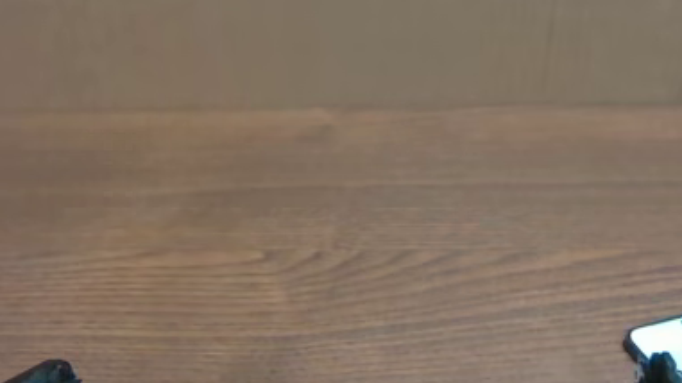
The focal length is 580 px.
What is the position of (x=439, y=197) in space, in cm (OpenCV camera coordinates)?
(7.8, 0.5, 45.6)

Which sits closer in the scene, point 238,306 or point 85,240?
point 238,306

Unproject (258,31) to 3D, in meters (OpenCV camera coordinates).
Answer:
(-0.083, -0.162, 0.592)

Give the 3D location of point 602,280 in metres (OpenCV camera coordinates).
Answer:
(0.167, 0.057, 0.364)

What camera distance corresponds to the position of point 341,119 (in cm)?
59.4

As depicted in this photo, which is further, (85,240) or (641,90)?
(641,90)

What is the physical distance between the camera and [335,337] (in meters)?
0.334

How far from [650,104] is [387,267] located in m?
0.383

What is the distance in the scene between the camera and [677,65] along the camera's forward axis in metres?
0.576

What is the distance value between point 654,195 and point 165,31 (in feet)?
1.578

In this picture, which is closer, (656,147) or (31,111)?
(656,147)

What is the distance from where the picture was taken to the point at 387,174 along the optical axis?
494mm

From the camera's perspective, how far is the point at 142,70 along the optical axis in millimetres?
622

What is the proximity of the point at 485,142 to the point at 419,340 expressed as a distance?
26.1cm

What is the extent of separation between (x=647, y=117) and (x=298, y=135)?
1.141ft

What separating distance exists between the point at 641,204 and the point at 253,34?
0.395 meters

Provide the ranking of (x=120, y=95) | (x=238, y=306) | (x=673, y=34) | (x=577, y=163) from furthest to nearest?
(x=120, y=95) > (x=673, y=34) > (x=577, y=163) > (x=238, y=306)

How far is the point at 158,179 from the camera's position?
50.5 cm

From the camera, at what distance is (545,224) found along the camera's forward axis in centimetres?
41.7

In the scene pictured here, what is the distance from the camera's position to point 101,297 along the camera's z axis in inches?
14.79

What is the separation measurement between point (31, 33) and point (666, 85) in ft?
2.169

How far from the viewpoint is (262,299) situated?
36.5 cm

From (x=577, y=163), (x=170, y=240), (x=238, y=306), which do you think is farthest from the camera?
(x=577, y=163)
